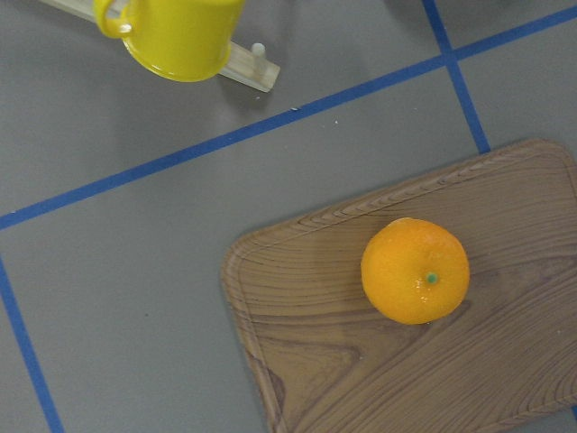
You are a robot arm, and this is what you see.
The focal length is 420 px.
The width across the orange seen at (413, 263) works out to 72 mm.
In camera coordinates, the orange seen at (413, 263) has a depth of 280 mm.
